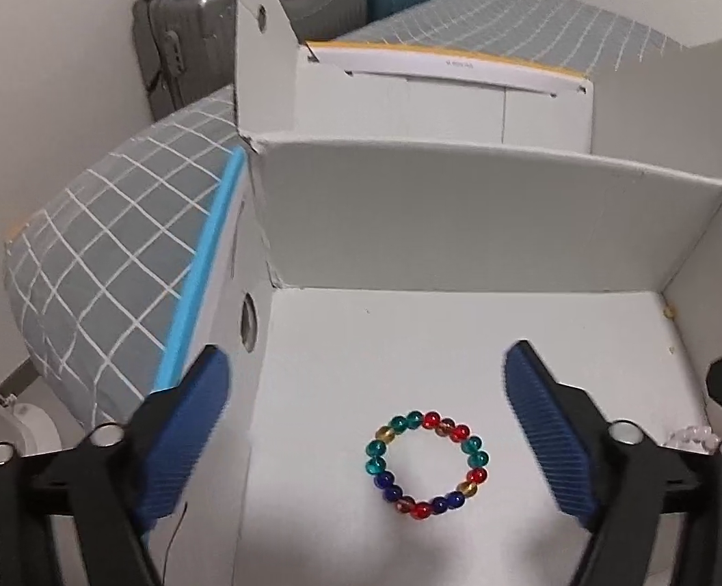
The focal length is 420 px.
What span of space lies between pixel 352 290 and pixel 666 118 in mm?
316

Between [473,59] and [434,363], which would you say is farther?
[473,59]

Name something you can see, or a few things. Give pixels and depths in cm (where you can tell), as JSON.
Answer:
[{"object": "colourful bracelet", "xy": [426, 470]}, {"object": "white box", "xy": [437, 220], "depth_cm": 24.3}]

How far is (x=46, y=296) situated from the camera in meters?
0.29

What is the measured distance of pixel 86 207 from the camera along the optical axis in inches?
13.21

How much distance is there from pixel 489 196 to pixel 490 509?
0.18 m

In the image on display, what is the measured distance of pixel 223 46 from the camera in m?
0.55

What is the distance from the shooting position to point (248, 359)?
0.23 metres

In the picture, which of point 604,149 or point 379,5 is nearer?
point 604,149

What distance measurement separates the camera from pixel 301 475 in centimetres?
21.6

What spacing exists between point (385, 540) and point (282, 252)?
18.3 cm

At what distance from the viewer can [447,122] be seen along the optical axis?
40.8 cm

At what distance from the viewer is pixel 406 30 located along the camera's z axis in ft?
2.25

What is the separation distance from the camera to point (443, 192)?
22.7 cm

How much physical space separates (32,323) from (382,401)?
31.0 centimetres

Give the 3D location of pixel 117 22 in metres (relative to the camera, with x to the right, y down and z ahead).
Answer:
(-0.466, -0.491, 0.569)

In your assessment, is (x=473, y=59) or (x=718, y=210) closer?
(x=718, y=210)

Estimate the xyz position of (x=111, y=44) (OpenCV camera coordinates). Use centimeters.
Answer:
(-47.9, -45.3, 58.9)
